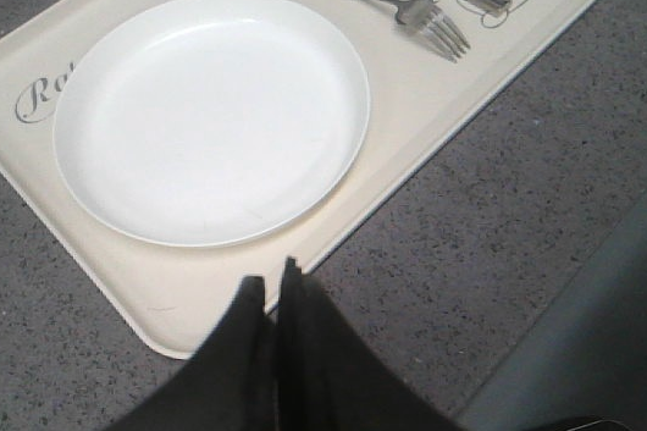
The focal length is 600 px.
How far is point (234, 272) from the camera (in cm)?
31.2
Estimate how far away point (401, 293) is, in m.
0.298
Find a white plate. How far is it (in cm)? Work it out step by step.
Location: (213, 117)
Endpoints: (55, 119), (368, 119)
Apparent size = 368 - 55 = 313 px
Physical size ≈ 18.6 cm
Distance from the camera = focal length × physical size / apparent size = 600 × 18.6 / 313 = 35.7 cm
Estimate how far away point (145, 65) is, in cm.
39.6
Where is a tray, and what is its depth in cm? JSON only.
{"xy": [172, 293], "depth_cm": 30.9}
